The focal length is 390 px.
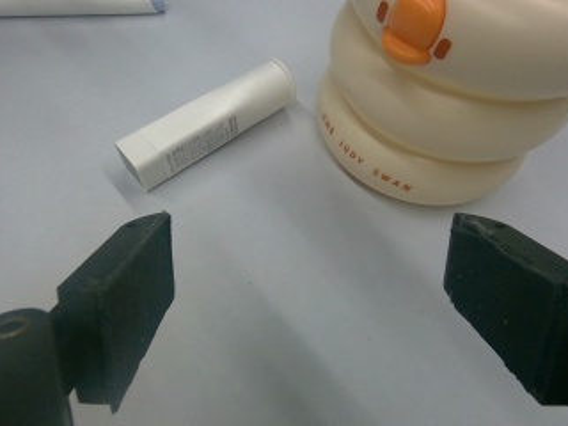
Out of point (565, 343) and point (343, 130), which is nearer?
point (565, 343)

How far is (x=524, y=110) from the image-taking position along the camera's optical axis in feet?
0.422

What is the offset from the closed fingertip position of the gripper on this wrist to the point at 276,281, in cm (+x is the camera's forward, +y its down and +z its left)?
(4.6, 2.0, 0.9)

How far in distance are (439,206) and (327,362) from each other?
9.3 centimetres

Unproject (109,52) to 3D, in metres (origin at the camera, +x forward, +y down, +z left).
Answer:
(0.218, -0.092, 0.101)

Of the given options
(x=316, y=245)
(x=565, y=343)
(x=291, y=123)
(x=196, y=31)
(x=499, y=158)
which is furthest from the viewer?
(x=196, y=31)

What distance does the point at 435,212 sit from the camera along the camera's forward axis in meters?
0.184

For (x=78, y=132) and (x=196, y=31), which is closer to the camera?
(x=78, y=132)

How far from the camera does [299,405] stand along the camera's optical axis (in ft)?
0.445

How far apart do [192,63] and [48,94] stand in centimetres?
7.8

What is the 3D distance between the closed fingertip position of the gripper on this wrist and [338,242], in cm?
6.1

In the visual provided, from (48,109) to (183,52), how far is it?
80 mm

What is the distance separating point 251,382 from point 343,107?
0.118m

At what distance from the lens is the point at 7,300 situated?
14.2cm

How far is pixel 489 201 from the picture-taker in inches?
7.49

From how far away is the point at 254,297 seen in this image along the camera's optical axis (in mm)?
154

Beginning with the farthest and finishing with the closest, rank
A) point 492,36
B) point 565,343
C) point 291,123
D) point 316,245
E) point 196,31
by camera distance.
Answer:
point 196,31 > point 291,123 > point 316,245 > point 492,36 > point 565,343

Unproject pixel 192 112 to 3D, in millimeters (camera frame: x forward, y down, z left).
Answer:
(171, -45, 41)

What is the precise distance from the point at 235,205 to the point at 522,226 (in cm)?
13.6

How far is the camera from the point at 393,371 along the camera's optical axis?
14.5 centimetres

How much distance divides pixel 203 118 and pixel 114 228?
0.061 m

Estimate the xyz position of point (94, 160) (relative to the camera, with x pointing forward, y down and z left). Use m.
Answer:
(0.179, -0.025, 0.089)

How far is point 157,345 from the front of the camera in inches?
5.54

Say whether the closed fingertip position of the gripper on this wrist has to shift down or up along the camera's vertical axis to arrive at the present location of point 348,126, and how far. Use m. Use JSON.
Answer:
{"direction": "up", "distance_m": 0.046}

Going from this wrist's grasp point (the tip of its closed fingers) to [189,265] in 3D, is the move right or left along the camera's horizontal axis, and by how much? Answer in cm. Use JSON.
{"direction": "left", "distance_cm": 4.5}

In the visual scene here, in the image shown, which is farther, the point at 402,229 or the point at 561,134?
the point at 561,134

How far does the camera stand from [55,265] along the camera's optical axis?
152 millimetres
